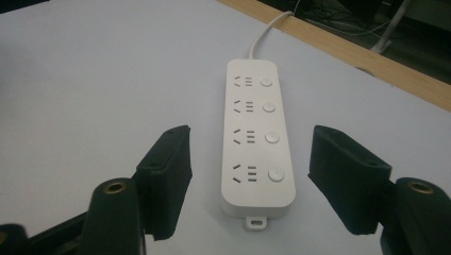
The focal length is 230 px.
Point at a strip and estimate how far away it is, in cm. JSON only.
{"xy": [259, 139], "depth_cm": 23.7}
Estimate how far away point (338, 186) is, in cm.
8.2
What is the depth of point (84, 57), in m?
0.359
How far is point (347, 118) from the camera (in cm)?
30.0
